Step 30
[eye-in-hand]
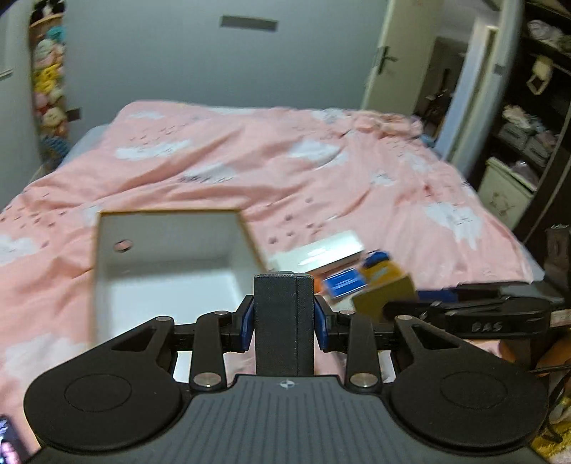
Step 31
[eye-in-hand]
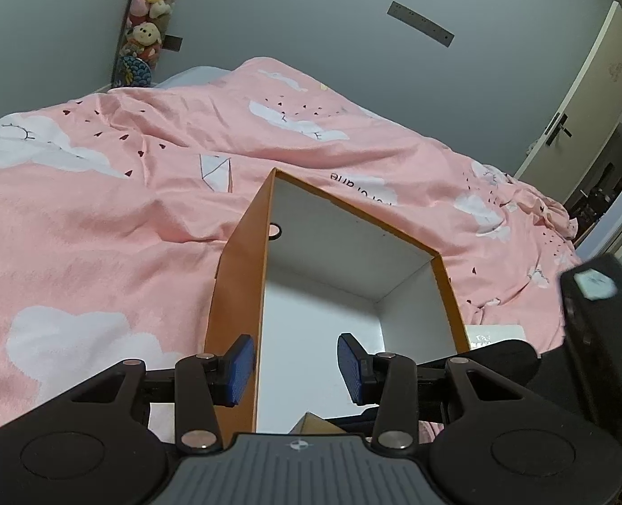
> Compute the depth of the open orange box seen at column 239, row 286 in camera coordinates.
Around 226 mm.
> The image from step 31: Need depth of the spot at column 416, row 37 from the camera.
Around 1613 mm.
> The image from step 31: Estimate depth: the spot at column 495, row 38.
Around 1522 mm.
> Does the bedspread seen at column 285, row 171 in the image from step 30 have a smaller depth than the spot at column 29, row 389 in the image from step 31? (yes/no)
No.
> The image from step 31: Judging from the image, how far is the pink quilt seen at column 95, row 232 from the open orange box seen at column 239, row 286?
Around 133 mm.
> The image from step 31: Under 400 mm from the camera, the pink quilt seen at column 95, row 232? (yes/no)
Yes.
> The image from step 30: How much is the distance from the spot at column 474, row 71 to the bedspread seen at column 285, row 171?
Around 3162 mm.
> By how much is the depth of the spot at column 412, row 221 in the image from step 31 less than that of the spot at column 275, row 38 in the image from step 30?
1030 mm.
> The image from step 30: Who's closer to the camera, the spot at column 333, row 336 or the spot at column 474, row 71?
The spot at column 333, row 336.
